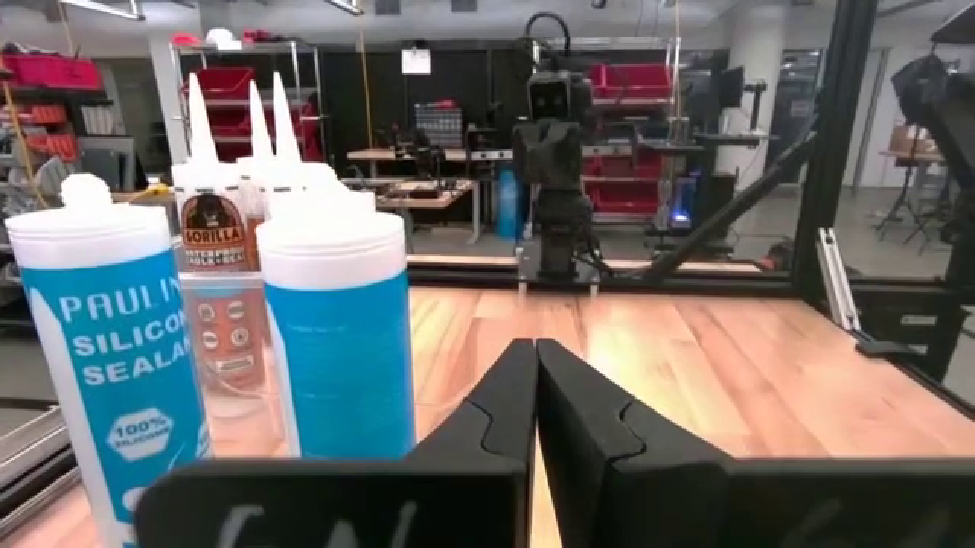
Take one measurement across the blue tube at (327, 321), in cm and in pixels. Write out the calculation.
Real size ≈ 4.7 cm
Opposite edges: (271, 325), (409, 317)
Size in the image = √((409 − 271)² + (325 − 317)²) = 138 px
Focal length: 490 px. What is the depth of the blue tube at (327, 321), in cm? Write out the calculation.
Depth = focal length × real size ÷ size in the image = 490 × 4.7 ÷ 138 = 16.7 cm
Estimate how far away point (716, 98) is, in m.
4.428
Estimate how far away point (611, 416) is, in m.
0.069
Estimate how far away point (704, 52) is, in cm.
451.6
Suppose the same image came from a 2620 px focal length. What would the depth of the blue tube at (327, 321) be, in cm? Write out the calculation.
Depth = focal length × real size ÷ size in the image = 2620 × 4.7 ÷ 138 = 89.2 cm
